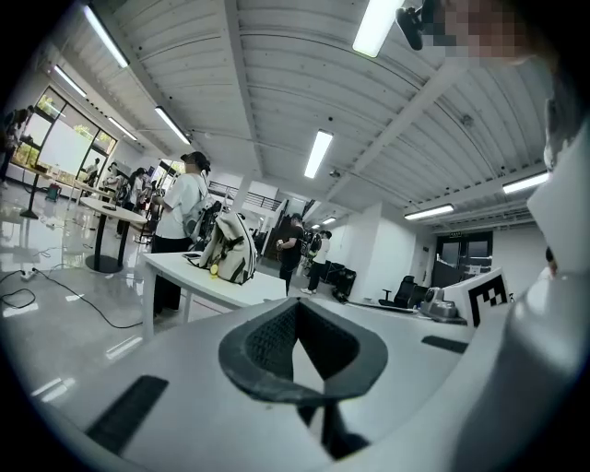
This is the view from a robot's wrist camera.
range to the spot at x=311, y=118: 1.72 metres.
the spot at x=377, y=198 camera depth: 3.35 metres.
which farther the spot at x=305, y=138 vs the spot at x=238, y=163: The spot at x=238, y=163.
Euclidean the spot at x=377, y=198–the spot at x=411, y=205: 0.91 metres.
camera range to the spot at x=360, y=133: 1.69 metres.
